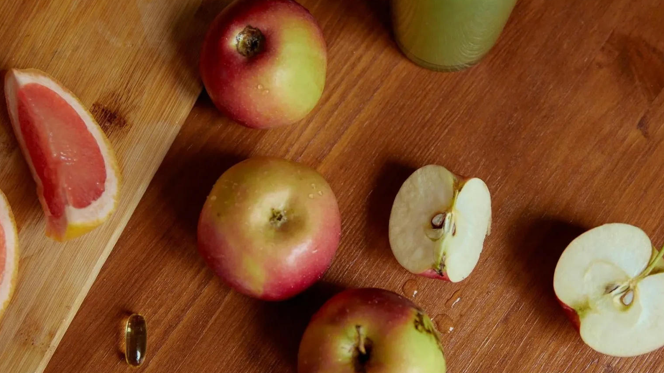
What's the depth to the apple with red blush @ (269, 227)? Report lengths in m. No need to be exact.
Depth: 0.44 m.
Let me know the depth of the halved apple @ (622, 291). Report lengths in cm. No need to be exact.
46 cm.
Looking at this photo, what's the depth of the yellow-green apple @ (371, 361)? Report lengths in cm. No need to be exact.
That's 43 cm.
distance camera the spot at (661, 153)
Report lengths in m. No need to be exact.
About 0.48 m.
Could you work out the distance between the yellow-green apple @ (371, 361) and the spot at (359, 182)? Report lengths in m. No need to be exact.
It's about 0.09 m.
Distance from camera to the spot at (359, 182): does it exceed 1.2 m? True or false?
false
